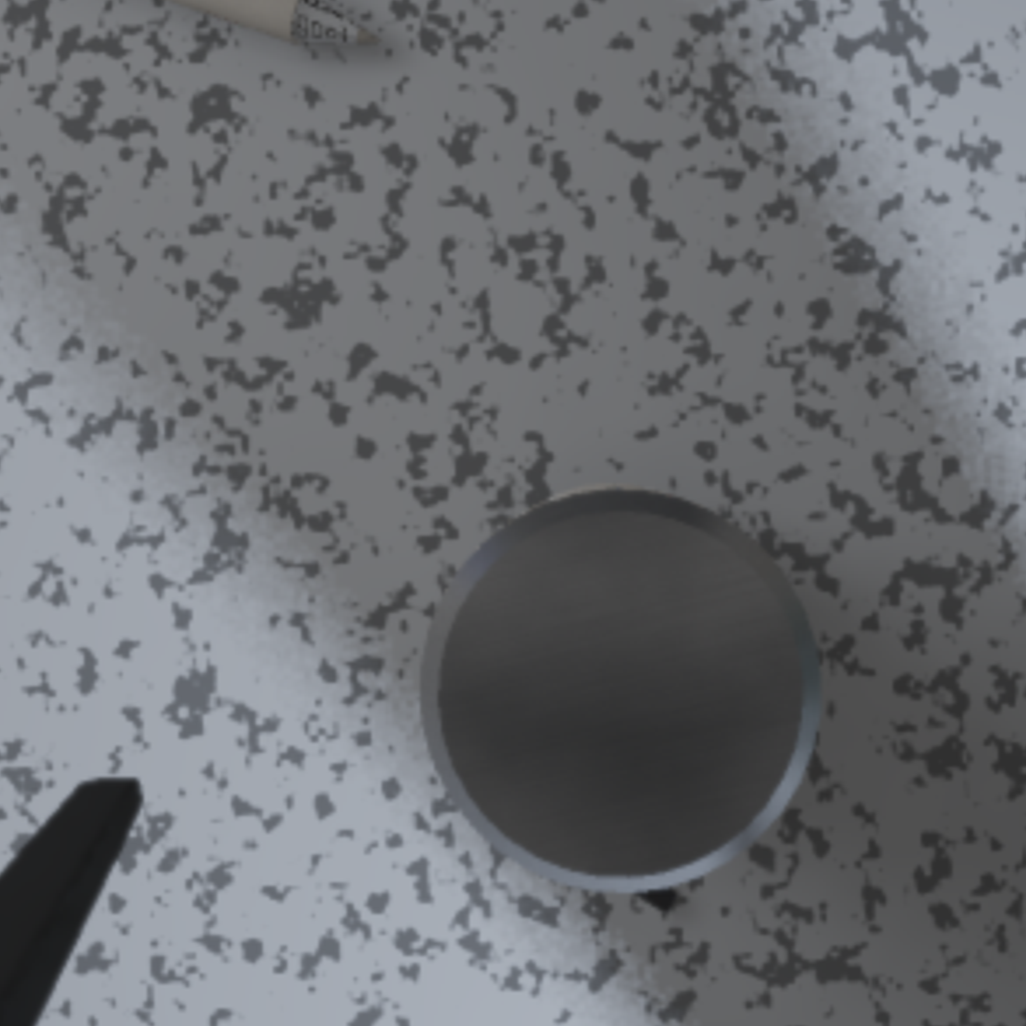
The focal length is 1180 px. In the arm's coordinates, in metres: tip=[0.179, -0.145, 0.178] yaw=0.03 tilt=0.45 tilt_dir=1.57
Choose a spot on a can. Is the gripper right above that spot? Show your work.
Can: pixel (621, 688)
Where the gripper would land: (606, 669)
Offset right in the picture ~ 0.003 m
Offset up in the picture ~ -0.003 m
Picture right, in the arm's axes = (cos(yaw), sin(yaw)) = (cos(0.03), sin(0.03)) = (1.000, 0.030)
Picture up, in the arm's axes = (-sin(yaw), cos(yaw)) = (-0.030, 1.000)
Move = offset right * picture right + offset up * picture up = 0.003 * (1.000, 0.030) + (-0.003) * (-0.030, 1.000) = (0.003, -0.003) m
Target = tip + move = (0.179, -0.145) + (0.003, -0.003) = (0.182, -0.148) m
Distance to move = sqrt(0.003**2 + (-0.003)**2) = 0.004 m
Lined up (within 0.02 m)? 0.004 < 0.02, so yes
